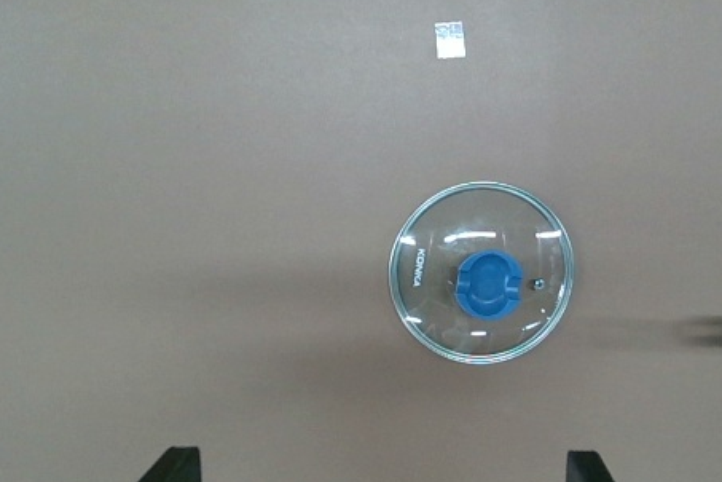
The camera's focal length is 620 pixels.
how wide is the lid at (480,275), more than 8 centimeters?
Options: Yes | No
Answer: Yes
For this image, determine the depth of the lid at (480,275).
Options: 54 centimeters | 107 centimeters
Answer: 54 centimeters
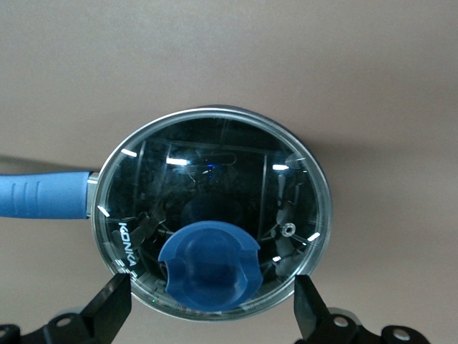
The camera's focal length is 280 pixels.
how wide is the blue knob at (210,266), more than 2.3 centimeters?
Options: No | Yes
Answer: Yes
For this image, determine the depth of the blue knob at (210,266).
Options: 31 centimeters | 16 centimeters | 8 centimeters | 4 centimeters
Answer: 16 centimeters
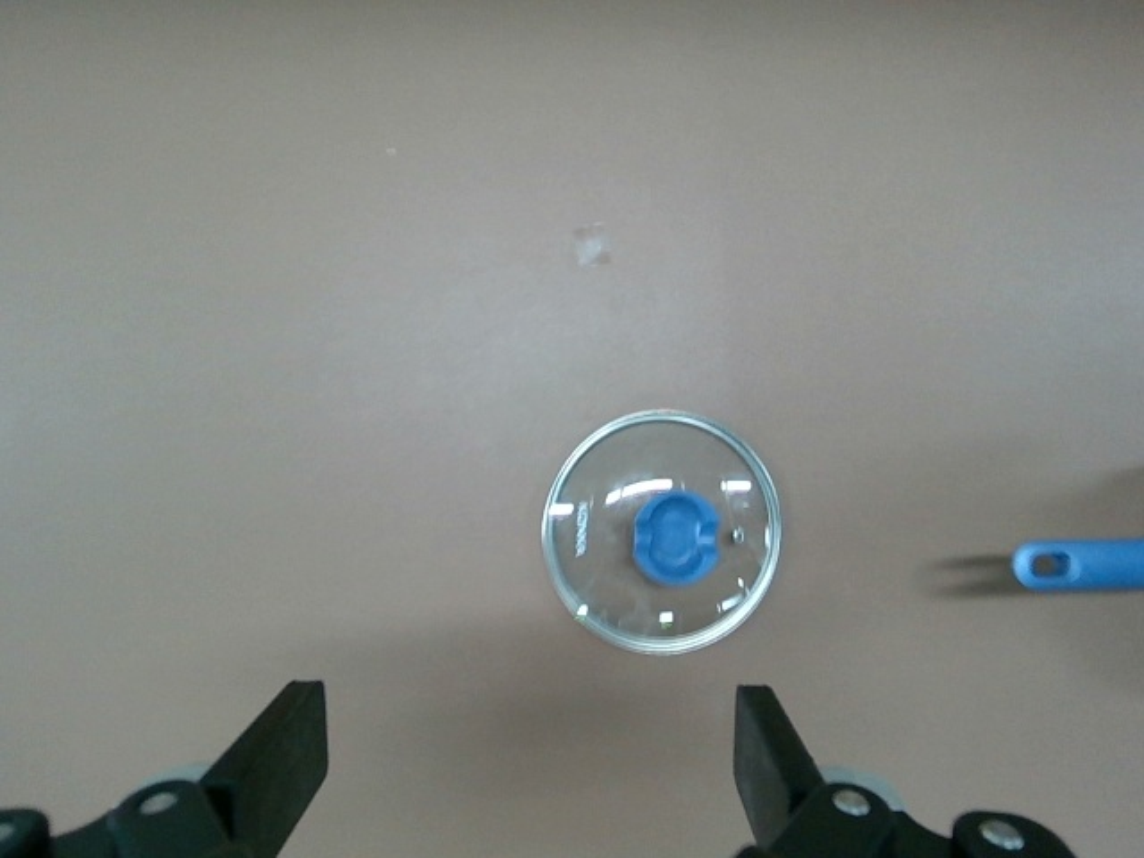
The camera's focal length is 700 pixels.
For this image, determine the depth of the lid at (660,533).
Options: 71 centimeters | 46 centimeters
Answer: 46 centimeters
